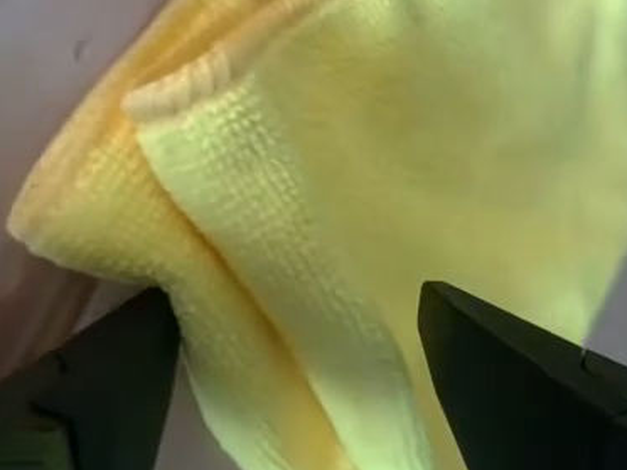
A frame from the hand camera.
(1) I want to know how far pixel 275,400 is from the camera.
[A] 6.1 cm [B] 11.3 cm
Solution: [B] 11.3 cm
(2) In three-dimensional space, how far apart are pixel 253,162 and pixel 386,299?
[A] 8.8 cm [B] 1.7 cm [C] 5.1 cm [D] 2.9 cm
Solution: [C] 5.1 cm
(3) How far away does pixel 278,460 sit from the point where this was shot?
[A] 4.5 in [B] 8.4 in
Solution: [A] 4.5 in
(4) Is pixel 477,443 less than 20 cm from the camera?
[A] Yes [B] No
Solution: [A] Yes
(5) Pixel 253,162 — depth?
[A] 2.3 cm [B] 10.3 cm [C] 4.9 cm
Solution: [B] 10.3 cm
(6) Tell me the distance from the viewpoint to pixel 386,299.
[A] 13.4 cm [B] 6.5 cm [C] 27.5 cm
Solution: [A] 13.4 cm
